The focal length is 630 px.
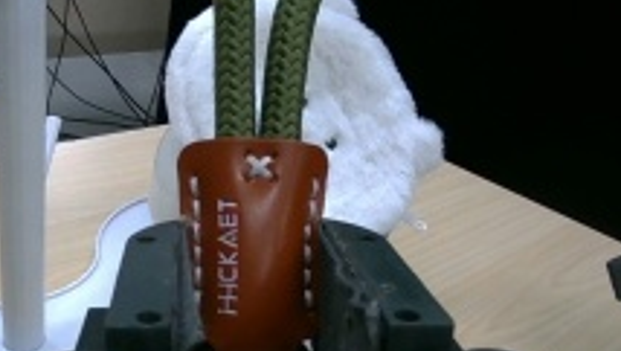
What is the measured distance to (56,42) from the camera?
1.576 m

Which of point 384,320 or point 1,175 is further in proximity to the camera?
point 1,175

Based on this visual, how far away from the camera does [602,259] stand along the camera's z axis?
20.96 inches

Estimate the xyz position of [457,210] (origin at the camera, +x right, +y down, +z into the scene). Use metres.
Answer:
(0.120, 0.030, 0.555)

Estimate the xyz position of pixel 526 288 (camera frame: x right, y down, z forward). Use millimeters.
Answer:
(148, 80, 464)

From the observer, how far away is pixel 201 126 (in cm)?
28.9

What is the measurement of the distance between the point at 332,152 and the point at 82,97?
1.655 metres

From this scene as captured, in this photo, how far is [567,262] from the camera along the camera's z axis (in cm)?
51.4

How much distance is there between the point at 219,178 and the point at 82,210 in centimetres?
35.4

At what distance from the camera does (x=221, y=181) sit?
9.9cm

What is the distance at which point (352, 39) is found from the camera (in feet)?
1.103

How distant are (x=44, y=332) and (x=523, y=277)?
33.9 centimetres

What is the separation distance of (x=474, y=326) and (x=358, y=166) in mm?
144

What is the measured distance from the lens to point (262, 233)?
0.099 meters

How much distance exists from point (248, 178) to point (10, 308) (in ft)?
0.705

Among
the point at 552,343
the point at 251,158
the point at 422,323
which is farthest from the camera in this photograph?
the point at 552,343

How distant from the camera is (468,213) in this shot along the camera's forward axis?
0.556 metres

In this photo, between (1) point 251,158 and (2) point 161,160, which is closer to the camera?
(1) point 251,158

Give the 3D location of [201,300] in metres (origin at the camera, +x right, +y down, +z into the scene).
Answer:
(-0.018, 0.020, 0.100)

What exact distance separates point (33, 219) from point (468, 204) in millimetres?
408

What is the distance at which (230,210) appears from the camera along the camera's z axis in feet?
0.324

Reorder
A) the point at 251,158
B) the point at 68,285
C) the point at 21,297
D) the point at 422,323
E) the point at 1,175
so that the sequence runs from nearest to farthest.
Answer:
1. the point at 422,323
2. the point at 251,158
3. the point at 1,175
4. the point at 21,297
5. the point at 68,285
